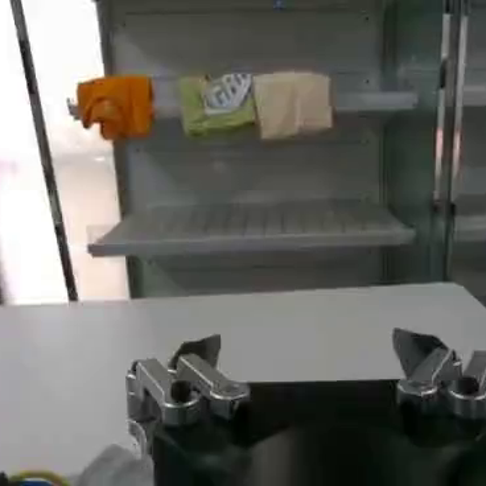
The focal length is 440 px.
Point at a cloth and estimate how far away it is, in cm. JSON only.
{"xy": [116, 97], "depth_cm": 108.0}
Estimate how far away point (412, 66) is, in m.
1.221
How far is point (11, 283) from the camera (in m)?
1.872
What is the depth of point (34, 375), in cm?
48.1
